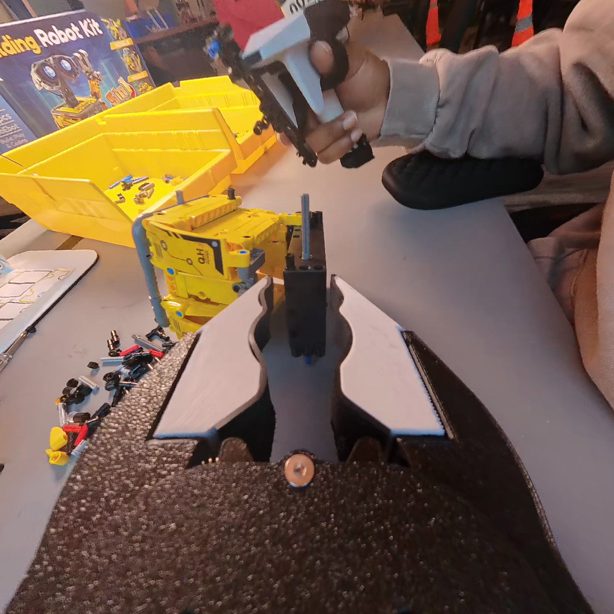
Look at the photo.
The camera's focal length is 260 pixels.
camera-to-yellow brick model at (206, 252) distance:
14cm
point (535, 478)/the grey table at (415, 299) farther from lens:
the grey table at (415, 299)
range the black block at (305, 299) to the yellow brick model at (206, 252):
6cm
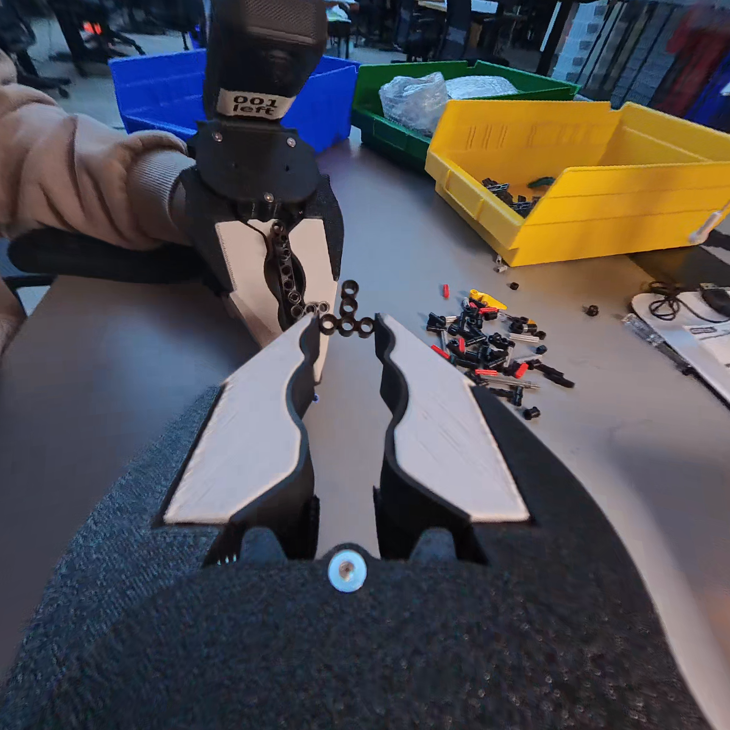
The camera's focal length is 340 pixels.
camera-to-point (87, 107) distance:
258cm
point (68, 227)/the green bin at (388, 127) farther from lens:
the green bin at (388, 127)
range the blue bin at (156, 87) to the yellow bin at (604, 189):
56cm
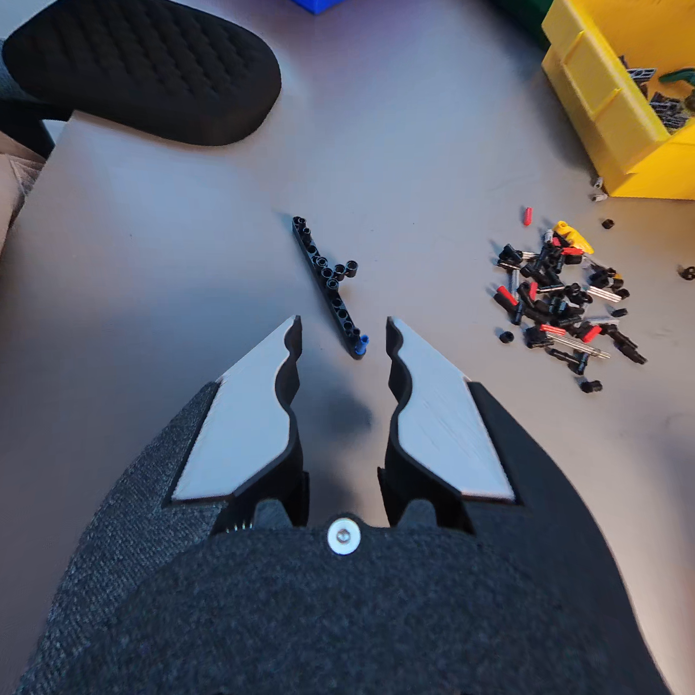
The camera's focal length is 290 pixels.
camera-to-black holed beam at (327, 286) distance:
17cm
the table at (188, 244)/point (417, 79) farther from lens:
point (417, 79)
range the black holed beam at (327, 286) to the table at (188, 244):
9cm
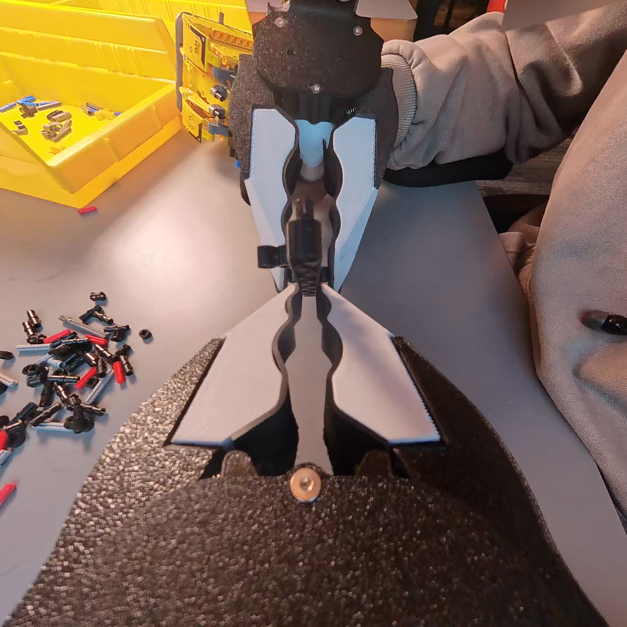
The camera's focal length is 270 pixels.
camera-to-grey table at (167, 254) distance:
25cm
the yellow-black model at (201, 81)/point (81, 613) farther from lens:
the yellow-black model at (201, 81)
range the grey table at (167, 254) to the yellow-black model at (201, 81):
19cm
